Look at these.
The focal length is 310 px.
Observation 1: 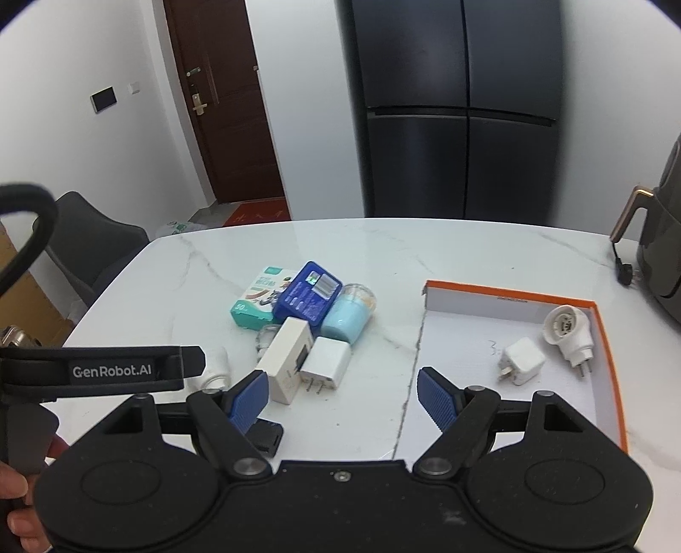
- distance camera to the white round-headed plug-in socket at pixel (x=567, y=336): 29 centimeters
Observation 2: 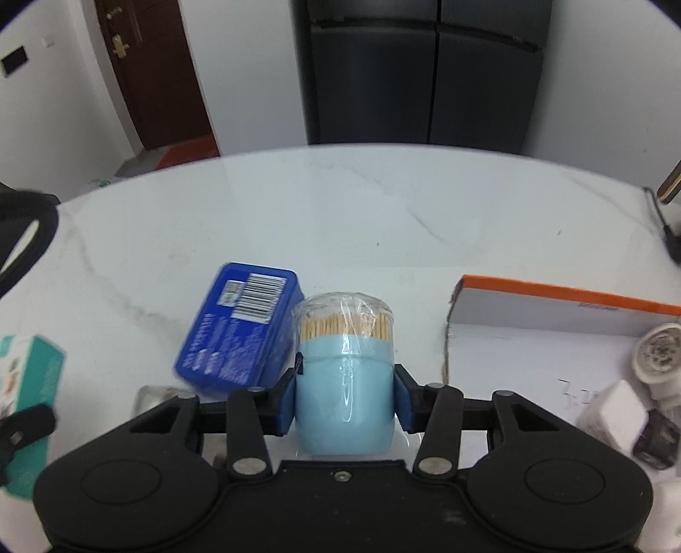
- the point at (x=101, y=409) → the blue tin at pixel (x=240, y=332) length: 14 centimeters
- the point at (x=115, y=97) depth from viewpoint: 141 centimeters
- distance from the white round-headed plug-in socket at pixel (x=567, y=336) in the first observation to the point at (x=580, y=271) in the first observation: 21 centimeters
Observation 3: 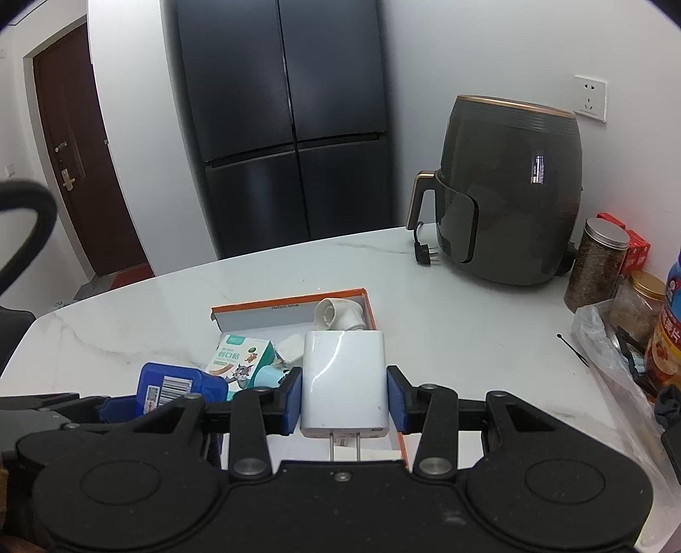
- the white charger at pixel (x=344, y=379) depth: 13 centimeters
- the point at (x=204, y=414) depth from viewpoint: 8 centimeters
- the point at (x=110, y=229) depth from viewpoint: 195 centimeters
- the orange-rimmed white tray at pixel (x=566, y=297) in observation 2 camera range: 17 centimeters
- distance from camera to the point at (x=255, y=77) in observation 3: 101 centimeters
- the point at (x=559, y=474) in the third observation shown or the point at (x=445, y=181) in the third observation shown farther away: the point at (x=445, y=181) in the third observation shown
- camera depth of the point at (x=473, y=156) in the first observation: 112 centimeters
